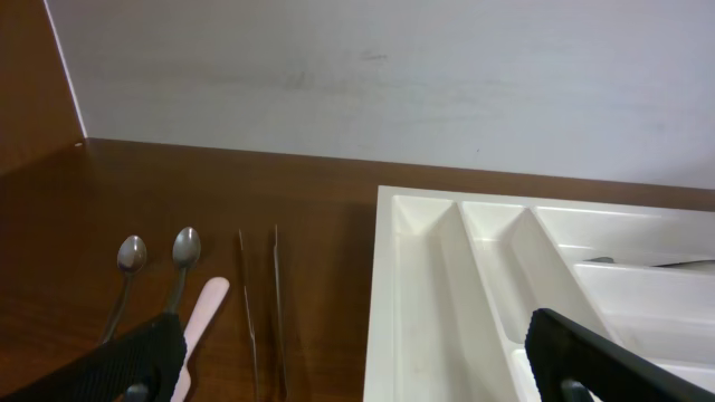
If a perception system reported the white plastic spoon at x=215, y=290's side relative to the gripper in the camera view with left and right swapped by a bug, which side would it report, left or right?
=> right
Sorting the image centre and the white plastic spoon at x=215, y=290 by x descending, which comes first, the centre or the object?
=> the centre
